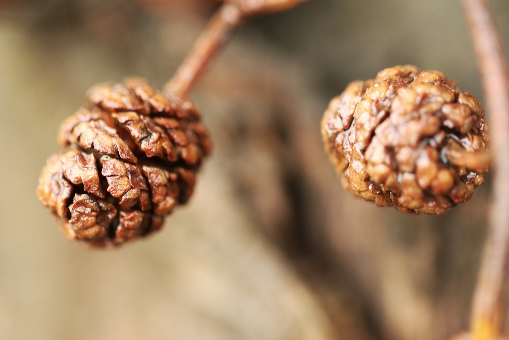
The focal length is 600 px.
1. Please compute the straight-line distance between the thin branch at pixel (204, 49) and the round pine cone at pixel (123, 163).
Around 0.016 m.
2. Can I get the width of the round pine cone at pixel (123, 163)?
That'd be about 0.014 m.
3. What is the depth value of the round pine cone at pixel (123, 163)?
0.045 m or so.
